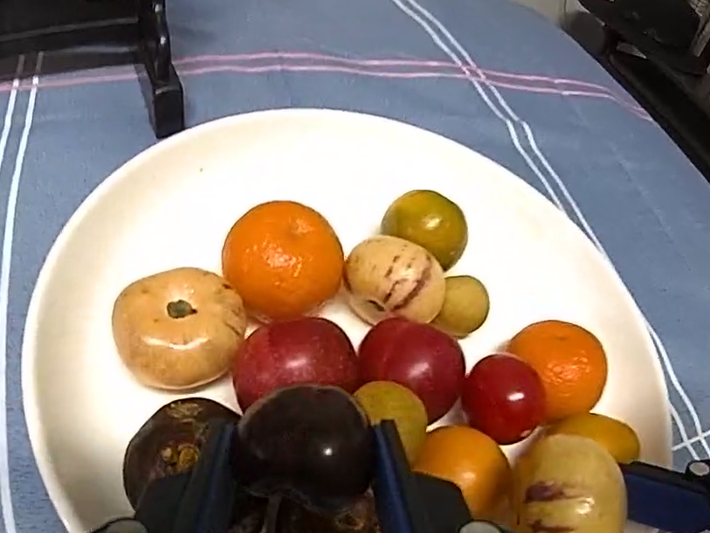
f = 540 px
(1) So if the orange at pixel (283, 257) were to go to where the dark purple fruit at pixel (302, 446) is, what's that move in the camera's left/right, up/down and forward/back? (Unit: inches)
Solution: Right: 0.2 inches, down: 1.7 inches, back: 3.1 inches
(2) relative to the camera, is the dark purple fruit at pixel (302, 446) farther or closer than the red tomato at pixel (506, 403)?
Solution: Closer
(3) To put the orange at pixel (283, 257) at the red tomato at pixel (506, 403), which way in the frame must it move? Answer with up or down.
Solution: Down
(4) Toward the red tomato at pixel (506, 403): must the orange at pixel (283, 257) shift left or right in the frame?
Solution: Right
